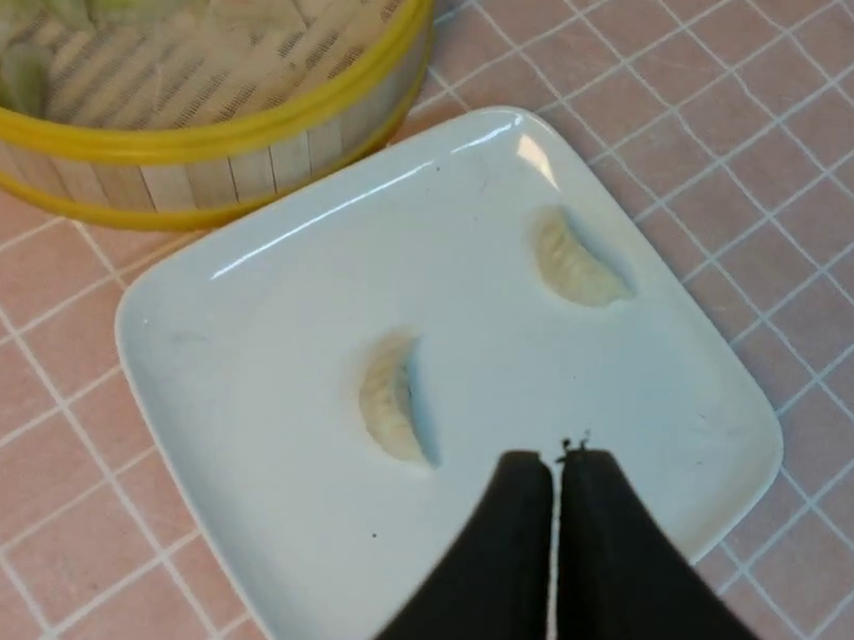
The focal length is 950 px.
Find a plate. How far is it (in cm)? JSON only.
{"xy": [387, 252], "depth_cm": 45.8}
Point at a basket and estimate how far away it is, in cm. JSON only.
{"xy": [142, 175], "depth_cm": 40.5}
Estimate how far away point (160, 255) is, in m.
0.442
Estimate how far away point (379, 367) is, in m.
0.425
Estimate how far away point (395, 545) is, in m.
0.401
